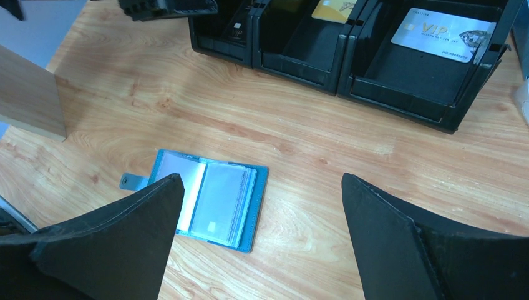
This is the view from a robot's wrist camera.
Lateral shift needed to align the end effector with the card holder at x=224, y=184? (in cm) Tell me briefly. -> From here, 4.0 cm to the left.
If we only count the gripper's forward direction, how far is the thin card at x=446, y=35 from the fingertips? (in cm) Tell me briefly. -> Something like 21.1 cm.
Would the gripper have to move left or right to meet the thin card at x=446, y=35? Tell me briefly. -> Pretty sure it's right.
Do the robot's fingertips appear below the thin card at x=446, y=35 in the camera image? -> Yes.
